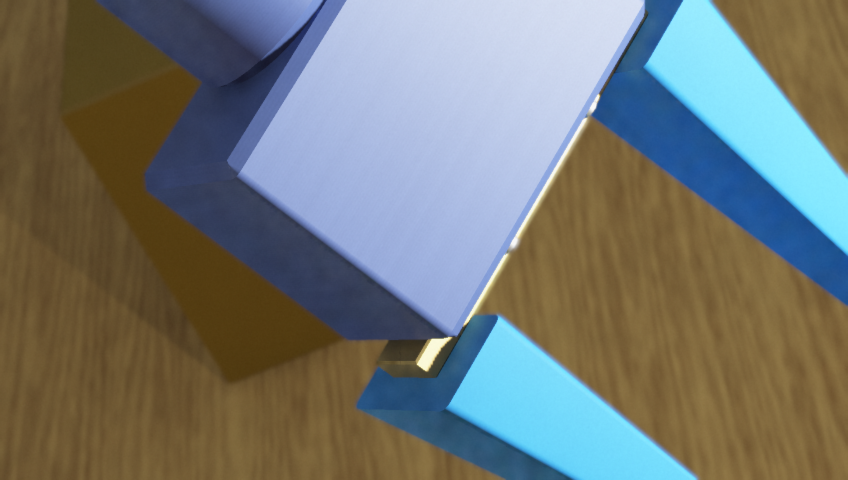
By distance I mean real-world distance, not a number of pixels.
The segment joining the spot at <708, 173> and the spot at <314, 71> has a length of 0.11 m.
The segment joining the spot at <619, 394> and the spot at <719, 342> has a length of 0.10 m.
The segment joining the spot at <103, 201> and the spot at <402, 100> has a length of 2.87 m.
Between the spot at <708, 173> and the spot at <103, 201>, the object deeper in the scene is the spot at <103, 201>.
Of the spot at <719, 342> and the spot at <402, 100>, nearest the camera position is the spot at <402, 100>.
